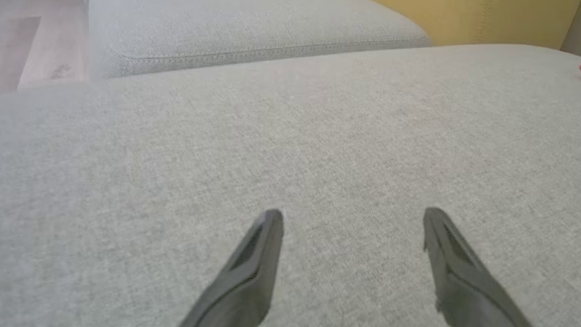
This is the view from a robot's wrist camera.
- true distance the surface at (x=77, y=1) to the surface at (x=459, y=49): 236 centimetres
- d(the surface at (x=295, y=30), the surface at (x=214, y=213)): 46 centimetres
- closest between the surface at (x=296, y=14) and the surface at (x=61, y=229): the surface at (x=61, y=229)
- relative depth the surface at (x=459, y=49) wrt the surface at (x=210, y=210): 27 centimetres
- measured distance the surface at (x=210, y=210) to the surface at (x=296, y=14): 51 centimetres
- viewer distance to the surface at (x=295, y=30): 56 centimetres
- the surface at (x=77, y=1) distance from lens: 220 centimetres
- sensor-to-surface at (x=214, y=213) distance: 16 centimetres
